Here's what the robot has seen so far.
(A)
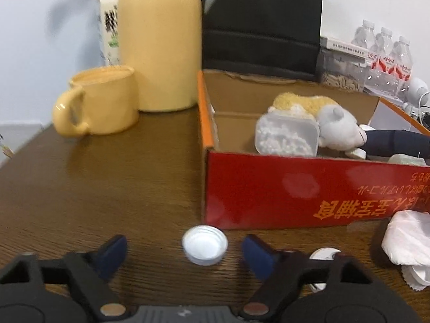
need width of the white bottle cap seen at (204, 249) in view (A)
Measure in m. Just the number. 0.031
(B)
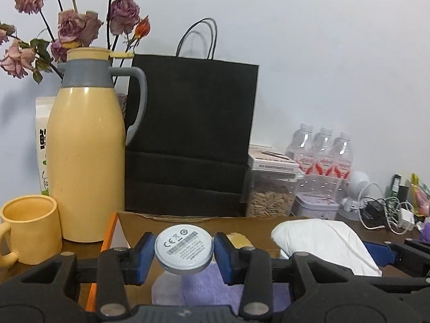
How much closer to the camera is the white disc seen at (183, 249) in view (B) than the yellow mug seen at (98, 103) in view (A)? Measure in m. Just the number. 0.155
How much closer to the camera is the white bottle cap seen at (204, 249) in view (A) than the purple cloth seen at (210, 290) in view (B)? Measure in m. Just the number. 0.062
